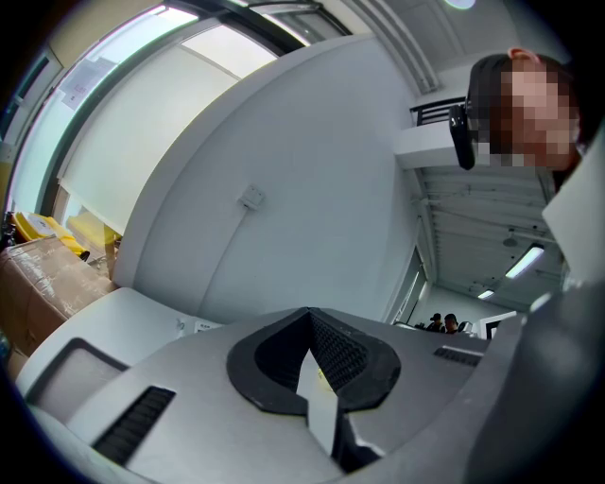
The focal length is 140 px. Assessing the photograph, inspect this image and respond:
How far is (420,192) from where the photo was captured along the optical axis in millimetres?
1422

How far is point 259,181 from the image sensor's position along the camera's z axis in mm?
557

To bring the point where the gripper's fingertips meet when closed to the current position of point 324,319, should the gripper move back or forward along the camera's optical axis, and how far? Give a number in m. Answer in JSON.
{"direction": "back", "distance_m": 0.019}

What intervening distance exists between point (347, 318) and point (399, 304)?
3467 millimetres

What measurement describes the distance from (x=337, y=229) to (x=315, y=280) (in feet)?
1.09

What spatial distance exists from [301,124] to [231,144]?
366 millimetres

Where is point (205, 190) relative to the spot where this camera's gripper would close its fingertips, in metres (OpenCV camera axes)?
(-0.379, -0.239, 0.339)

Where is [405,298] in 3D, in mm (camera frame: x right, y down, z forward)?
(2254, 1316, 2716)

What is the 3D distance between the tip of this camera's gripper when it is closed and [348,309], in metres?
1.14

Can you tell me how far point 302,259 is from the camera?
738 millimetres

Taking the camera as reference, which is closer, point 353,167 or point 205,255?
point 205,255

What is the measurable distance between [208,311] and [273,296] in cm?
31.2

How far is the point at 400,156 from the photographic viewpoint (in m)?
1.15

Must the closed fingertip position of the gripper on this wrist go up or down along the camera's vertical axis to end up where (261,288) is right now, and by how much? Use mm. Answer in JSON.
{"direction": "down", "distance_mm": 176}

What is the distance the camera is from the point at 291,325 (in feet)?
0.28

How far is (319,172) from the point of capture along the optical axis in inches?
27.87

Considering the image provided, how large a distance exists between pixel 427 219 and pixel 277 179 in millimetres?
2314

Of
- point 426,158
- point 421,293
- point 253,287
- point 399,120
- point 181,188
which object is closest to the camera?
point 181,188

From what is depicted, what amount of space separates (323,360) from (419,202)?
7.158 feet

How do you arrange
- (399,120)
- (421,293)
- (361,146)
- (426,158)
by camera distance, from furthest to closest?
(421,293) > (399,120) > (426,158) > (361,146)

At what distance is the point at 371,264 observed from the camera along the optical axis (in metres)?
1.16

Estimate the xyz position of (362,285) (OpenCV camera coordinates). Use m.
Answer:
(0.480, 0.378, 1.126)

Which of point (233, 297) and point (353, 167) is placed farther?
point (353, 167)

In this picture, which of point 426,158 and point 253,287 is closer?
point 253,287

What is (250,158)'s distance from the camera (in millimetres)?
516

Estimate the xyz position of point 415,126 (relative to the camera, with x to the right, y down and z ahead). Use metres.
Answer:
(1.492, -1.556, 1.325)

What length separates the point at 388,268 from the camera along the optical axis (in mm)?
1403
